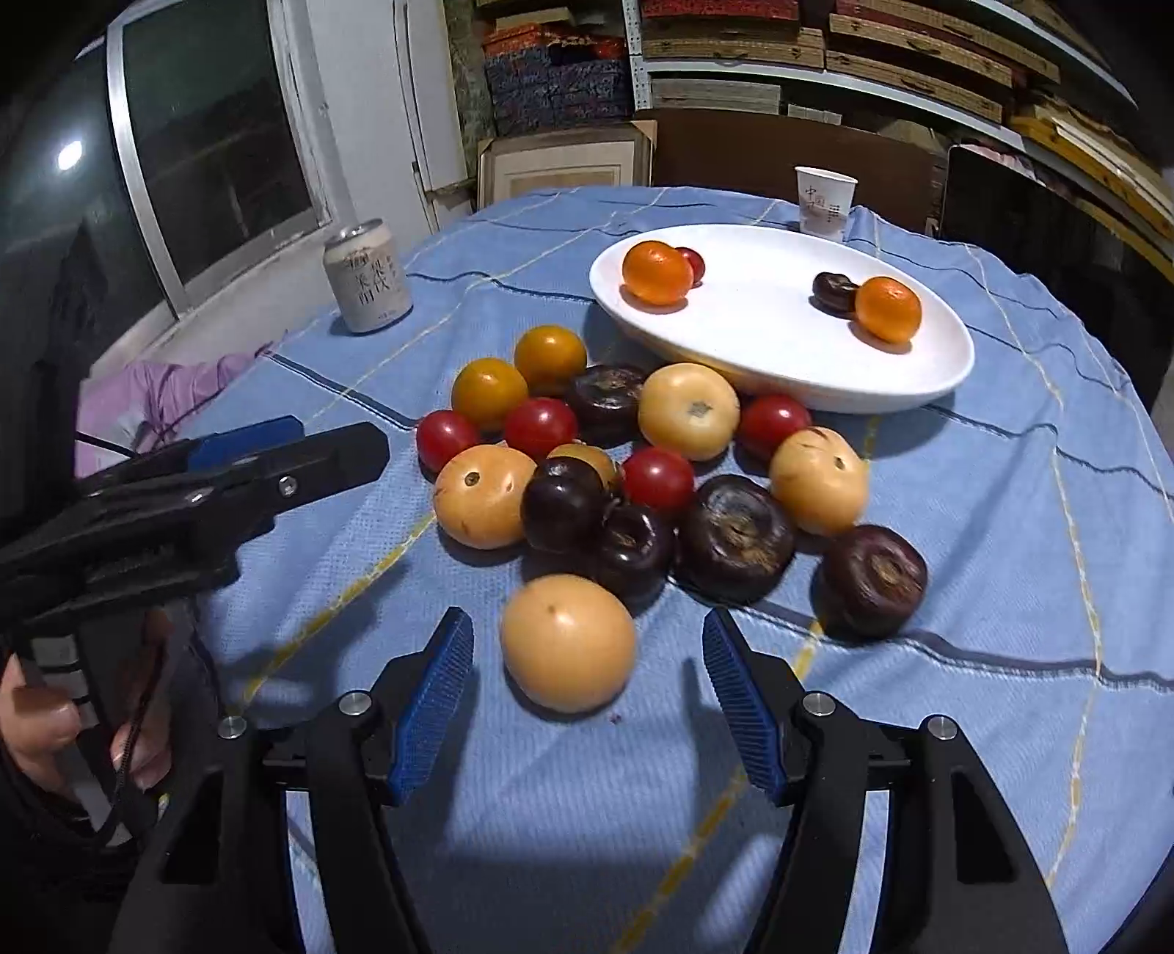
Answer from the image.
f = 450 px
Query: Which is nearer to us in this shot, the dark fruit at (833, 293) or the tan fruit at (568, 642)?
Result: the tan fruit
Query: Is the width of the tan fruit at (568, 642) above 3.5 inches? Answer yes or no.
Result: No.
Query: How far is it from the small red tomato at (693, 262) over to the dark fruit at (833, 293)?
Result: I'd say 10.1 centimeters.
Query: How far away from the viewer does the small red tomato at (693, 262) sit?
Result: I'd say 27.9 centimeters.
